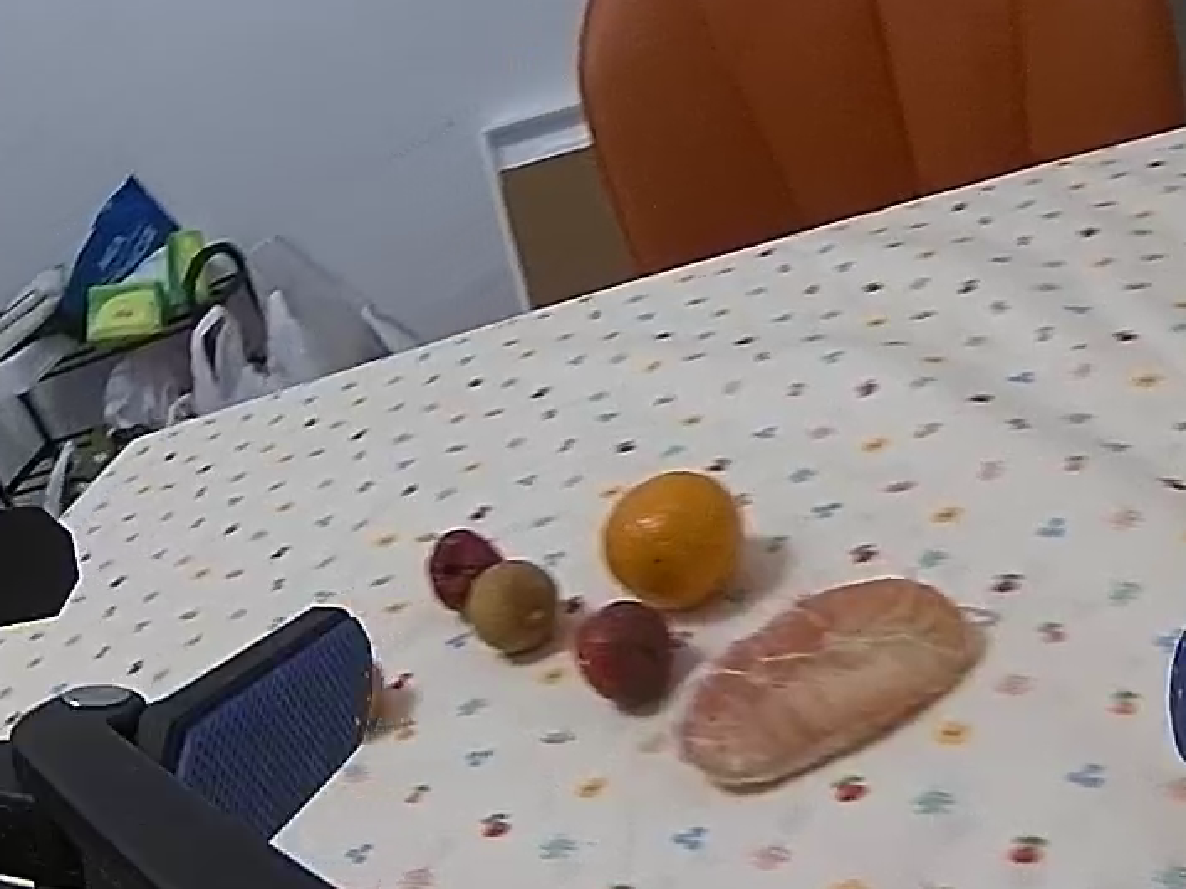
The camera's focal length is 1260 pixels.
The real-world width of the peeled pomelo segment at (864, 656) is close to 0.037 meters.
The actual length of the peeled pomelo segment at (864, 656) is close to 0.073 meters.
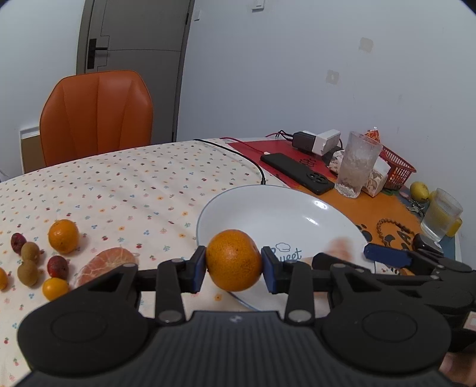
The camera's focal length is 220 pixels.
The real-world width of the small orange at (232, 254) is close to 0.033 meters.
